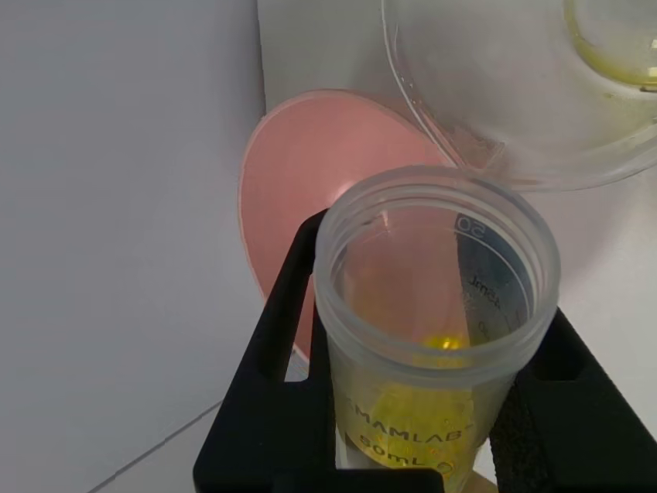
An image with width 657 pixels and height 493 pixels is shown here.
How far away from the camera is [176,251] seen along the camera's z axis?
12.52 inches

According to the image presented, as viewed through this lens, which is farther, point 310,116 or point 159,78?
point 159,78

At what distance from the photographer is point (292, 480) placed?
0.06 meters

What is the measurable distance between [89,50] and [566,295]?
0.860ft

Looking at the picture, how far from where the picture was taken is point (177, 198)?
0.31 meters

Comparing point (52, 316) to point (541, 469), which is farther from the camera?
point (52, 316)

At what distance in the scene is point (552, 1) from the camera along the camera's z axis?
0.19m

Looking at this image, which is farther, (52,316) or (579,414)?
(52,316)

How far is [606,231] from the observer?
0.22 meters

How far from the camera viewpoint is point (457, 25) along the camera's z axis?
0.22 m

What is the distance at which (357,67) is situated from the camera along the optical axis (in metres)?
0.27

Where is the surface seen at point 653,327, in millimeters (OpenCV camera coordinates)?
(148, 37, 217)

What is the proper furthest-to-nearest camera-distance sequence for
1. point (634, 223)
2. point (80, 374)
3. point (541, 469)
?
point (80, 374) > point (634, 223) > point (541, 469)

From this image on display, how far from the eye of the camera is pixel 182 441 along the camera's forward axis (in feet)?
1.23

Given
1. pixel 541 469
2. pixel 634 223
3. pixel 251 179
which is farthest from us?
pixel 251 179

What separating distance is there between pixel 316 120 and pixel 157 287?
0.524 ft

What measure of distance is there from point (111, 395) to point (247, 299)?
11.0 centimetres

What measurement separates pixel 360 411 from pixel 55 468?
29.3cm

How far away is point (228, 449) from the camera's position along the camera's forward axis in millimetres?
69

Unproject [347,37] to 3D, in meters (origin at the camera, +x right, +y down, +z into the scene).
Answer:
(0.011, -0.113, 0.268)

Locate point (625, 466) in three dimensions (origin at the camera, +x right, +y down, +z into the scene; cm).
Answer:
(3.9, 2.9, 6.3)

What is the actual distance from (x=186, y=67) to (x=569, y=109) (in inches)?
7.93

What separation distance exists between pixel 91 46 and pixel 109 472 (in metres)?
0.26
